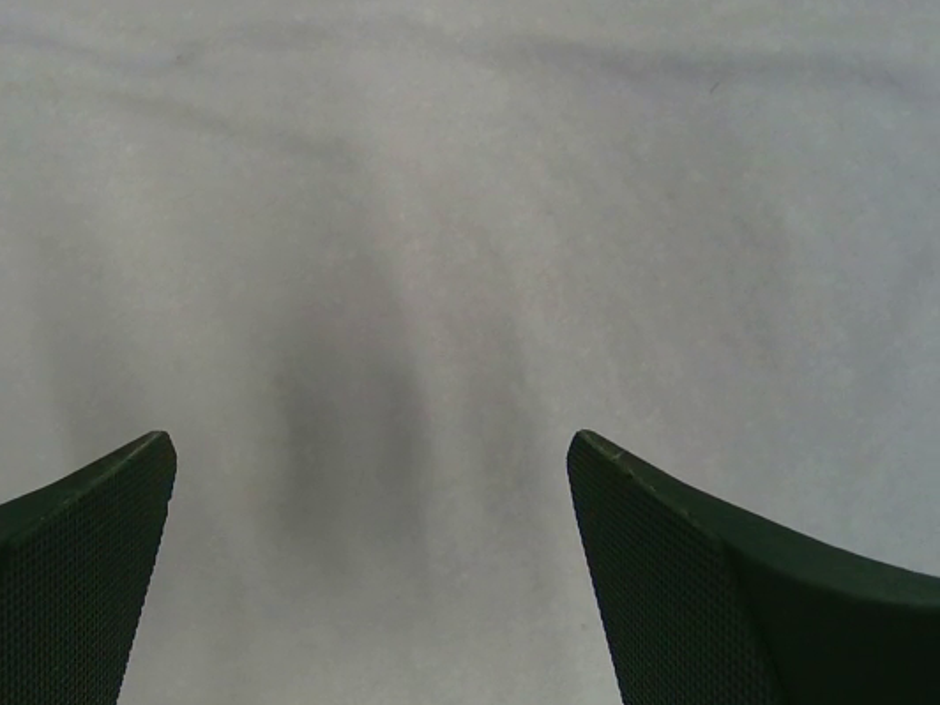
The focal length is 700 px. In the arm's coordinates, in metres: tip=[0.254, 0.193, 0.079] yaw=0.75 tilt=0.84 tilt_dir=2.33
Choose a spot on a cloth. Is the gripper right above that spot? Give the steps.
Cloth: pixel (371, 209)
Spot straight below the gripper: (375, 413)
Error right in the image ~ -0.002 m
Error up in the image ~ 0.063 m
Image right, in the arm's axes = (cos(yaw), sin(yaw)) = (cos(0.75), sin(0.75)) = (0.732, 0.682)
Image up, in the arm's axes = (-sin(yaw), cos(yaw)) = (-0.682, 0.732)
Move = error right * image right + error up * image up = -0.002 * (0.732, 0.682) + 0.063 * (-0.682, 0.732) = (-0.044, 0.045) m
Target = tip + move = (0.254, 0.193) + (-0.044, 0.045) = (0.210, 0.238) m
Distance to move = sqrt((-0.044)**2 + 0.045**2) = 0.063 m
Lined up (within 0.02 m)? 0.063 >= 0.02, so no
